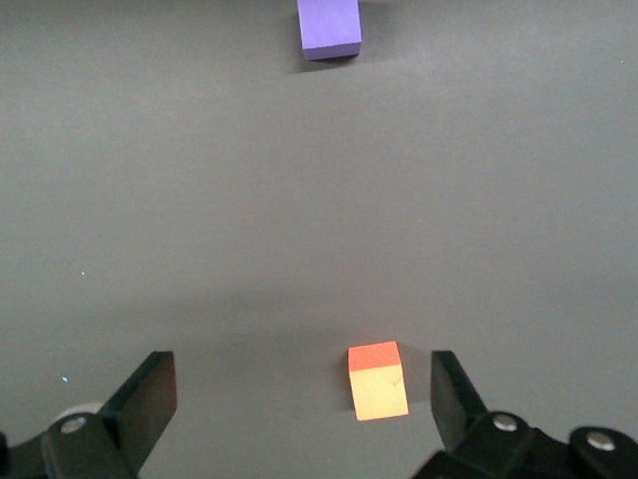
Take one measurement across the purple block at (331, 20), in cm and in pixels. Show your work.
Physical size ≈ 6.0 cm
Endpoints: (300, 24), (359, 17)
Apparent size = √((359 - 300)² + (24 - 17)²) = 59 px
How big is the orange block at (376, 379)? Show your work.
Physical size ≈ 8.2 cm
Endpoints: (371, 345), (382, 417)
Apparent size = √((382 - 371)² + (417 - 345)²) = 73 px
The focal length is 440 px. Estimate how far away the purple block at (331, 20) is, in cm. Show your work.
Depth = focal length × physical size / apparent size = 440 × 6.0 / 59 = 44.7 cm
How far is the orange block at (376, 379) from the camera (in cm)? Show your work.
Depth = focal length × physical size / apparent size = 440 × 8.2 / 73 = 49.4 cm
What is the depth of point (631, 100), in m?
0.494
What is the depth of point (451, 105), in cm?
50.5
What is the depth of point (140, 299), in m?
0.560
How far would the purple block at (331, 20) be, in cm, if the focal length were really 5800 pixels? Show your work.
Depth = focal length × physical size / apparent size = 5800 × 6.0 / 59 = 589.8 cm
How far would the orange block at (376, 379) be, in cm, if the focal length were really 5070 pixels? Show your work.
Depth = focal length × physical size / apparent size = 5070 × 8.2 / 73 = 569.5 cm
